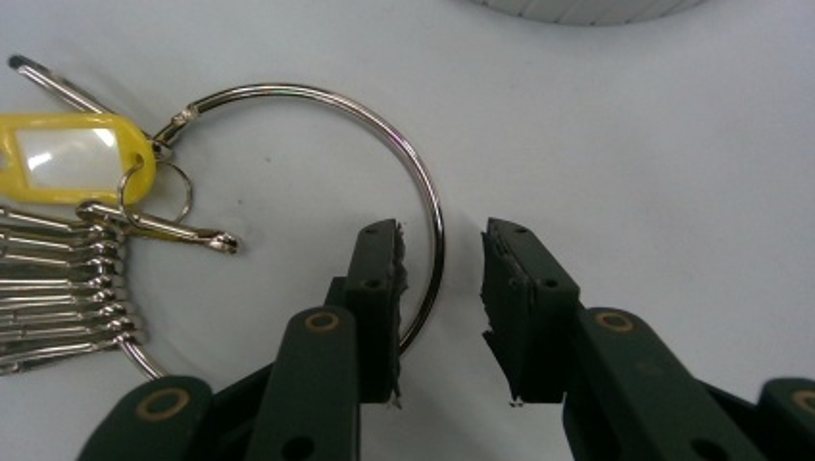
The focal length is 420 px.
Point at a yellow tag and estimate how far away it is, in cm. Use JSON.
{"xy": [70, 152], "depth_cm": 10.0}
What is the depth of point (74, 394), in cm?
11.1
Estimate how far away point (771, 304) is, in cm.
12.3
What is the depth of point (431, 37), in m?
0.11
